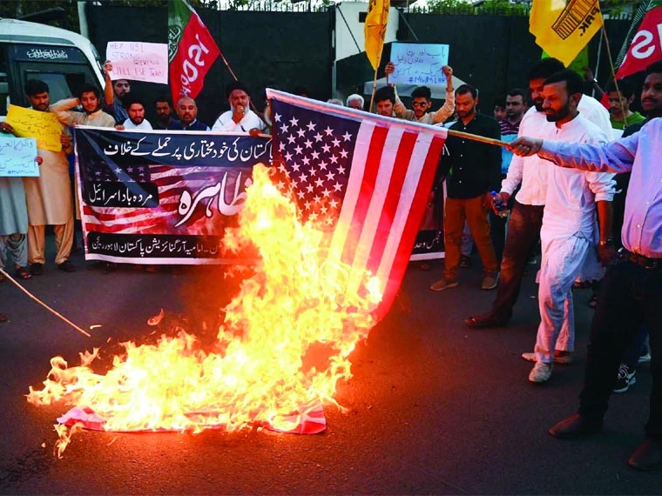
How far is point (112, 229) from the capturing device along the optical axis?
21.9 feet

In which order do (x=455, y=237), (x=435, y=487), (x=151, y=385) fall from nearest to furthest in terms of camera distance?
(x=435, y=487)
(x=151, y=385)
(x=455, y=237)

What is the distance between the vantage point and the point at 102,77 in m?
8.55

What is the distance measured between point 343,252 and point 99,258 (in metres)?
4.12

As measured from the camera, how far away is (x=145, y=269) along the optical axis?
6.86 m

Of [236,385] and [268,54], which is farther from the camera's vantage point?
[268,54]

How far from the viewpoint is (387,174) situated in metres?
3.77

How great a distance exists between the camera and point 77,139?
651 cm

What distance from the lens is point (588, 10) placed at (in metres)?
5.93

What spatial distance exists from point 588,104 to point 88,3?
1173 centimetres

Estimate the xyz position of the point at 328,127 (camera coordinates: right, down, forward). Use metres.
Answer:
(-0.02, -0.87, 3.98)

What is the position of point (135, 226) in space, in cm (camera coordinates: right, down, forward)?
(-238, -26, 668)

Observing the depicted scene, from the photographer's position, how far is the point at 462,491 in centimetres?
291

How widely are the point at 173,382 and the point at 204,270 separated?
138 inches

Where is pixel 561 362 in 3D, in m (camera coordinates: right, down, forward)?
(1.84, 0.92, 4.47)

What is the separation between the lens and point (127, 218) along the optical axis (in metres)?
6.68

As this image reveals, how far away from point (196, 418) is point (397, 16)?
41.0 ft

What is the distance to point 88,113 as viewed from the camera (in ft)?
22.1

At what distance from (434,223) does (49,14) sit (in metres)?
9.92

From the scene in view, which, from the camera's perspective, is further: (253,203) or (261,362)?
(253,203)

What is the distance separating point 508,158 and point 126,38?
9541 millimetres

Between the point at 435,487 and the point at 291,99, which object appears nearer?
the point at 435,487

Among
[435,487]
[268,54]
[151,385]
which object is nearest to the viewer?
[435,487]
